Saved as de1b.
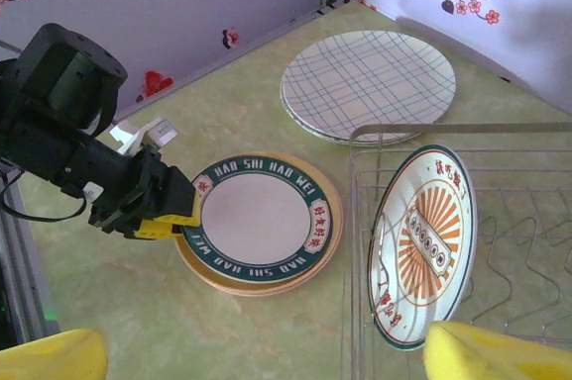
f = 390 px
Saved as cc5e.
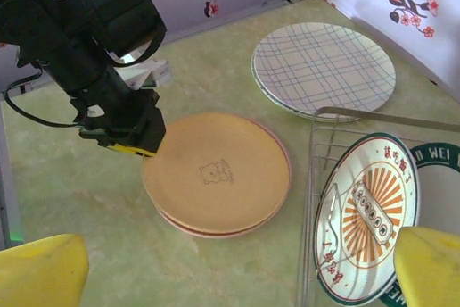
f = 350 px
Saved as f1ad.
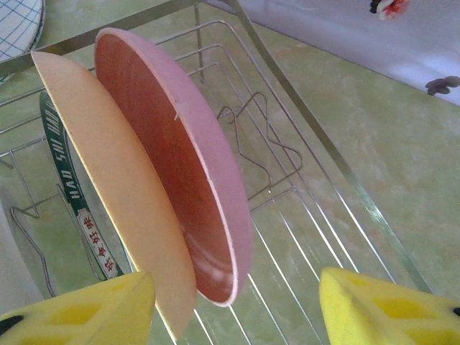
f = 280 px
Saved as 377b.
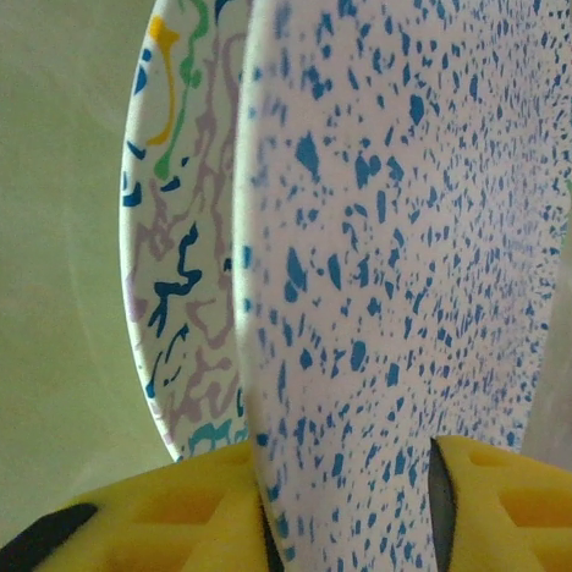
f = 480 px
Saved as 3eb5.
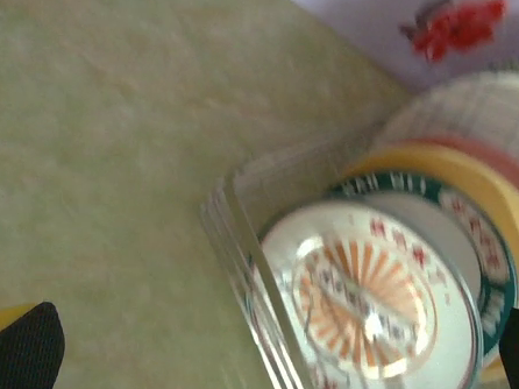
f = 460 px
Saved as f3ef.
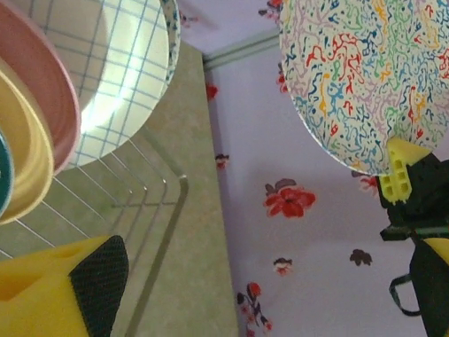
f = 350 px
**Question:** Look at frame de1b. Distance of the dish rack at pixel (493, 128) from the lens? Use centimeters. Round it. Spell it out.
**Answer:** Thirty-nine centimetres.

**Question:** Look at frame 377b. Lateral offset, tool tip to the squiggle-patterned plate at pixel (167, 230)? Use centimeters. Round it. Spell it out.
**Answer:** Left by four centimetres.

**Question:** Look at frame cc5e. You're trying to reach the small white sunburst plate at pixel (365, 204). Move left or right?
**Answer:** Right.

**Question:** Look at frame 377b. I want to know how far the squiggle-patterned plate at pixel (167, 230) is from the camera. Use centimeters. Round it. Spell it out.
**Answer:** Nine centimetres.

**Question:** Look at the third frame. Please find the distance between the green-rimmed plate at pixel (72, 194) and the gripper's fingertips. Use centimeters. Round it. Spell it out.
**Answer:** Twenty-four centimetres.

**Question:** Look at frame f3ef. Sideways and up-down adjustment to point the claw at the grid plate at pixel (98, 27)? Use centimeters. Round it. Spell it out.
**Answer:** Left by fifteen centimetres / up by zero centimetres.

